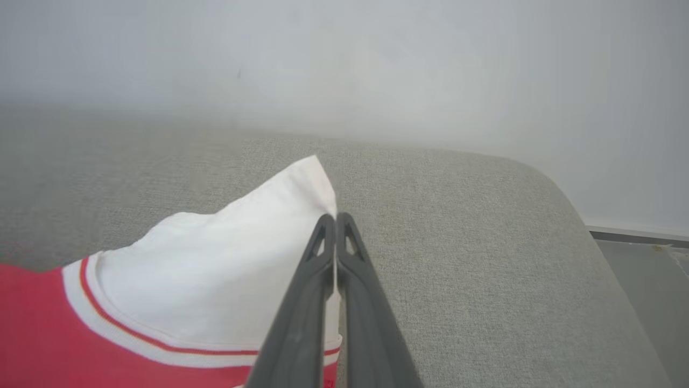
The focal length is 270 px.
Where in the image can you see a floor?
(645, 281)

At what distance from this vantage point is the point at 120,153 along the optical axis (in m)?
0.288

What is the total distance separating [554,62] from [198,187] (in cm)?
49.2

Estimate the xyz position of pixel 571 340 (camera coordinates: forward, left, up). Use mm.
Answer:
(207, -185, -104)

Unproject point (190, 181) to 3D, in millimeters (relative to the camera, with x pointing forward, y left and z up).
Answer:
(267, 158, 33)

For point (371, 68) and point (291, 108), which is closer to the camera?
point (371, 68)

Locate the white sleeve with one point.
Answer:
(226, 269)

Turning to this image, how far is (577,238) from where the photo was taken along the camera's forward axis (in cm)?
28.6

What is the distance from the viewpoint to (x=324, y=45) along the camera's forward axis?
14.37 inches

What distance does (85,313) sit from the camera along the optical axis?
6.97 inches

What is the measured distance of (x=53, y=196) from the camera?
9.46 inches

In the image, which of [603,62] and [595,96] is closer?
[603,62]

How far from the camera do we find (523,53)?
14.03 inches

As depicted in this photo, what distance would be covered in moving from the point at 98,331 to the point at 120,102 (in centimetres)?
44.4

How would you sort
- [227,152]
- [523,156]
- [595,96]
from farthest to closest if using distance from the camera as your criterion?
[523,156] → [595,96] → [227,152]

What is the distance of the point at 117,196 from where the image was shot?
0.246 m

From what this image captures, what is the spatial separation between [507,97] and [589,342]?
354mm

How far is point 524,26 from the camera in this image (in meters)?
0.332

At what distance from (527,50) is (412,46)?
15.9cm
